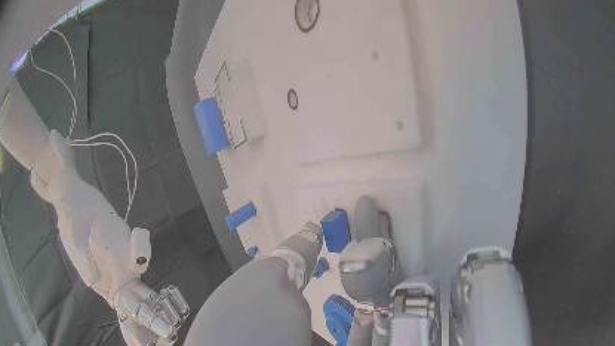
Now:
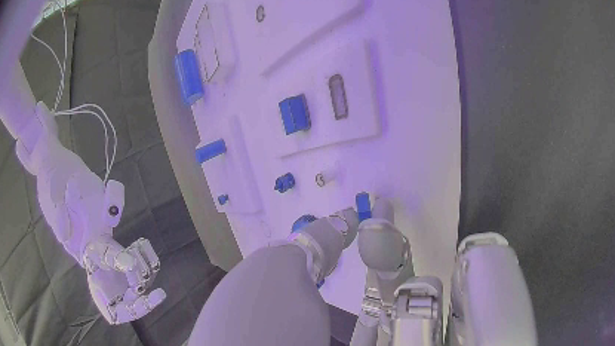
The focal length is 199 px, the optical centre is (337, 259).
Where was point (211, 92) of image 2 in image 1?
[237, 153]
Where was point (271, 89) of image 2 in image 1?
[306, 178]
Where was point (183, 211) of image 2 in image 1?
[205, 219]
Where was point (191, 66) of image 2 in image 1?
[214, 115]
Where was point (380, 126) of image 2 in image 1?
[424, 270]
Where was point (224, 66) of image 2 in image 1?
[252, 138]
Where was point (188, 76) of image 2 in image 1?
[211, 128]
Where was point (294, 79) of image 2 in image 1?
[334, 188]
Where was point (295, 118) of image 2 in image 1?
[337, 240]
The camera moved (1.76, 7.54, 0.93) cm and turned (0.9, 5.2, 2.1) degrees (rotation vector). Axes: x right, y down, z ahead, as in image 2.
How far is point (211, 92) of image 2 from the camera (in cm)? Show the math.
Match in image 1: (237, 153)
Lens distortion: too large to triangulate
Depth by eye: about 20.9 cm
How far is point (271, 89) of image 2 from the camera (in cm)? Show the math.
Match in image 1: (306, 178)
Lens distortion: too large to triangulate
Depth by eye: about 15.3 cm
